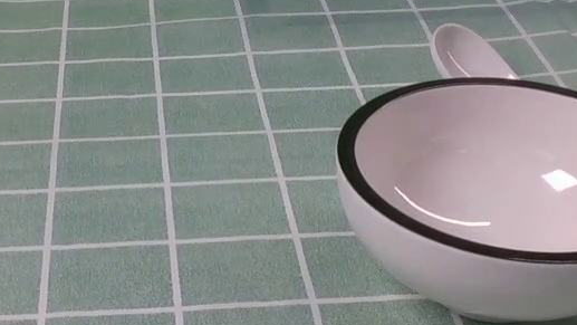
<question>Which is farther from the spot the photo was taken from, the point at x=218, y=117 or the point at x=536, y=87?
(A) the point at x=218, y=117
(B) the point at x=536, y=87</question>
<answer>A</answer>
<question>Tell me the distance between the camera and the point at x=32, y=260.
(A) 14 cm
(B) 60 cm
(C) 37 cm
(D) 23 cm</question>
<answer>C</answer>
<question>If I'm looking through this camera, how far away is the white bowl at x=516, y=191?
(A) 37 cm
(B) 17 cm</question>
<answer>A</answer>
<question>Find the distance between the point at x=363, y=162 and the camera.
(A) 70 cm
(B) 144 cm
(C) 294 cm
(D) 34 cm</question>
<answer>D</answer>
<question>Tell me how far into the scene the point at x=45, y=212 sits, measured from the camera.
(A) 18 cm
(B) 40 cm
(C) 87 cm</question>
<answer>B</answer>
